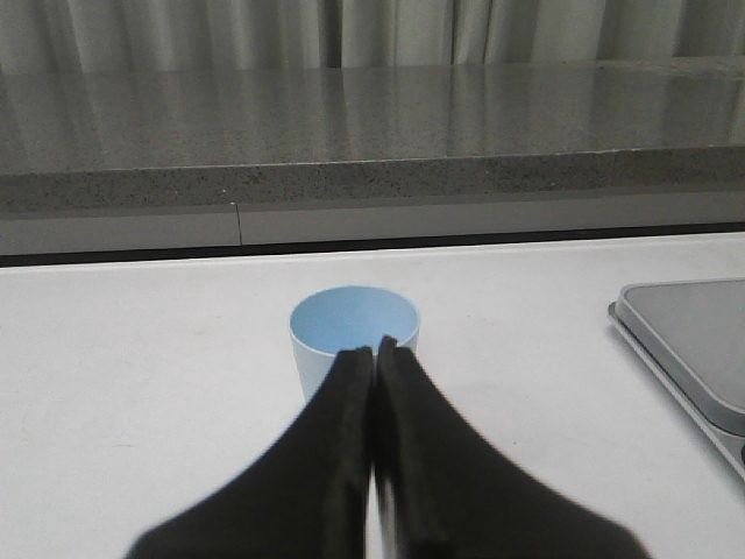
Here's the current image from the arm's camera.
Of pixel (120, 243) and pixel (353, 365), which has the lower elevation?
pixel (120, 243)
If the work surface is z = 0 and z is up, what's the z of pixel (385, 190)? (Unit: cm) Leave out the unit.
6.5
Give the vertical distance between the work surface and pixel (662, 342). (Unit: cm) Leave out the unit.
3.6
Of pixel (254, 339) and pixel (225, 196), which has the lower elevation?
pixel (254, 339)
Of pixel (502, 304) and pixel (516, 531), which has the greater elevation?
pixel (516, 531)
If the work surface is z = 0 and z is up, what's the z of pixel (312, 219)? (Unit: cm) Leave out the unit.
3.2
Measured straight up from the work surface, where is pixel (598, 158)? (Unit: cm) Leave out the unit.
8.9
